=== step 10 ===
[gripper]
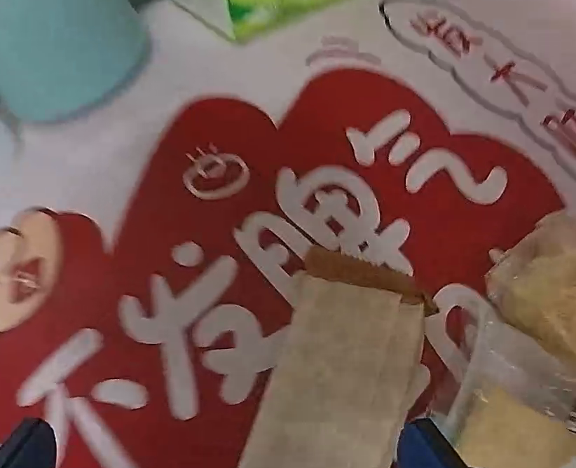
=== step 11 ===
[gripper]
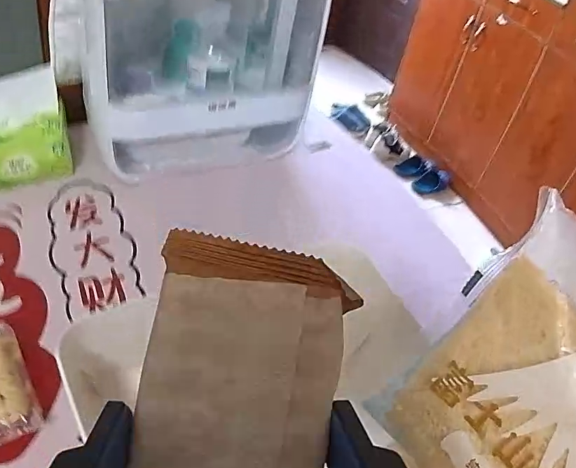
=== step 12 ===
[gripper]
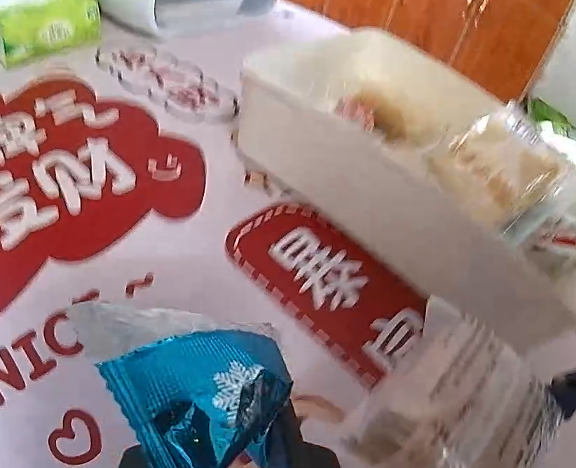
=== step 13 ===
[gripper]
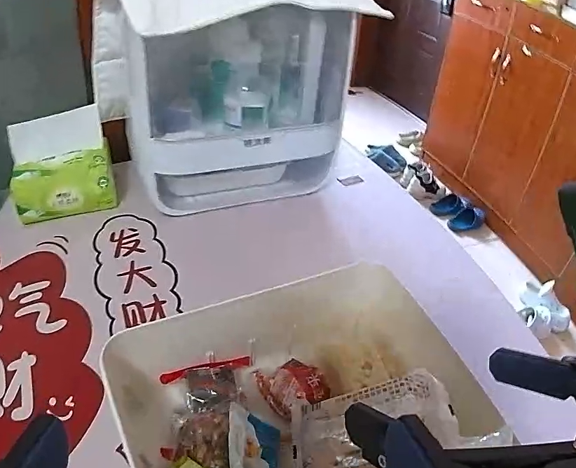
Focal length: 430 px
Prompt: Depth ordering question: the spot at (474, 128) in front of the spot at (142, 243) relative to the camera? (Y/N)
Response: N

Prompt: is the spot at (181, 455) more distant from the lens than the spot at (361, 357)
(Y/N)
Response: N

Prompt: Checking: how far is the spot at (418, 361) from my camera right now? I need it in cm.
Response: 33.8 centimetres

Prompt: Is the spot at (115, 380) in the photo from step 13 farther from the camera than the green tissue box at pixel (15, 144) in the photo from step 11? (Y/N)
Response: N

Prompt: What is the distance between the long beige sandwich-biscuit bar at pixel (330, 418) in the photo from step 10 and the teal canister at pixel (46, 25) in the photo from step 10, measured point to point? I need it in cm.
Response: 24.5 centimetres

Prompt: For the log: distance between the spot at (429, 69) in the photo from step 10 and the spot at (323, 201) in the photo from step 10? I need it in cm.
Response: 13.0 centimetres

